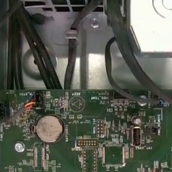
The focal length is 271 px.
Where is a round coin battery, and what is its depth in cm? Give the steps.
Pixel: (48, 129)
Edges: (39, 118), (60, 138)
Span in pixels = √((60 − 39)² + (138 − 118)²) = 29 px
True span ≈ 2.2 cm
Distance = focal length × true span ÷ span in pixels = 271 × 2.2 ÷ 29 = 20.6 cm
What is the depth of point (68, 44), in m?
0.225
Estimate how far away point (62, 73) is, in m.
0.224
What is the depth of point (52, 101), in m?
0.208
